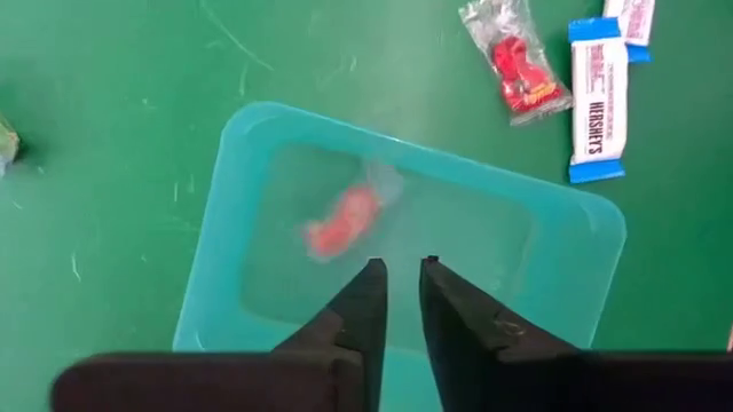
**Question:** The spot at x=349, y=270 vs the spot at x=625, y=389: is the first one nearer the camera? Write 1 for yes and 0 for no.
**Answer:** 0

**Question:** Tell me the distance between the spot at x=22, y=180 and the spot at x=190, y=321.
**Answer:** Straight line: 119 mm.

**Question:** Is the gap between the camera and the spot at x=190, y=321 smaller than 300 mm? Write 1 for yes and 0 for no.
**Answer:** 1

